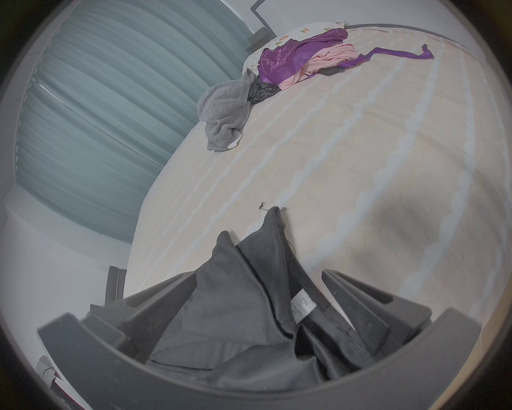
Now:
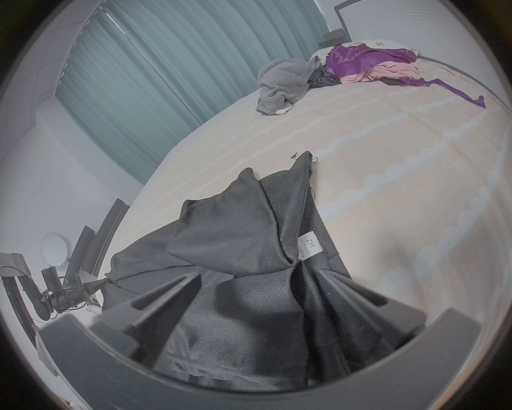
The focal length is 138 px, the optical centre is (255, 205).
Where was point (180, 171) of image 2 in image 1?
[159, 232]
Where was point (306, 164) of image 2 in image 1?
[275, 224]
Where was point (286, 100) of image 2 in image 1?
[233, 130]
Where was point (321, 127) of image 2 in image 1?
[277, 159]
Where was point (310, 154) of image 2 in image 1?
[275, 208]
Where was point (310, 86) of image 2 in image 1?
[251, 103]
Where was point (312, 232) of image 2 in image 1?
[303, 290]
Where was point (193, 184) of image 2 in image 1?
[177, 249]
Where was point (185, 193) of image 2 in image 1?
[175, 260]
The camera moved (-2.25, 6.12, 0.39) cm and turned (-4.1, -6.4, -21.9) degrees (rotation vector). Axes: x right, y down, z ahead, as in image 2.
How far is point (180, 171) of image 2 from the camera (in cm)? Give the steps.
Same point in image 1: (159, 232)
Lens distortion: too large to triangulate
Estimated depth ≈ 44.4 cm
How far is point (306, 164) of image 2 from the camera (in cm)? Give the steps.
Same point in image 1: (275, 224)
Lens distortion: small
With the camera's turn undone = (275, 224) rotated by (4.1, 6.4, 21.9) degrees = (284, 224)
Disparity in y = 224 − 164 = 60 px
Pixels from centre = 224 − 205 = 19 px
Depth = (focal length × move down − pixels from centre × move ahead) ÷ disparity = (138 × 6.12 − 19 × 0.39) ÷ 60 = (844.56 − 7.41) ÷ 60 = 837.15 ÷ 60 = 14.0 cm
